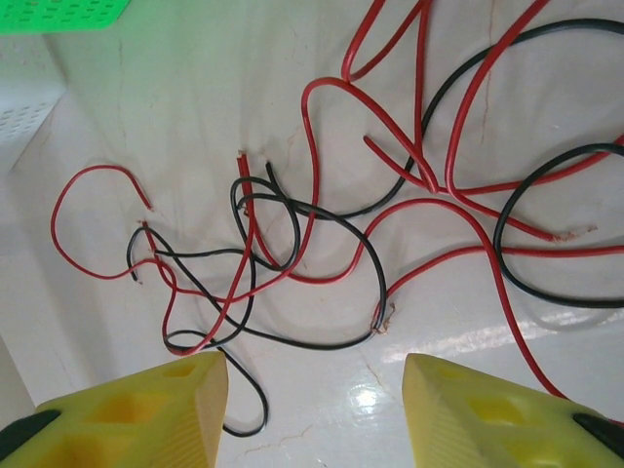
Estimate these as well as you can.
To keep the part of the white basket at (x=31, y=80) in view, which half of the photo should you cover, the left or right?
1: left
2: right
2: right
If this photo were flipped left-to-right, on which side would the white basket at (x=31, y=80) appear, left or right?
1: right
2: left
1: right
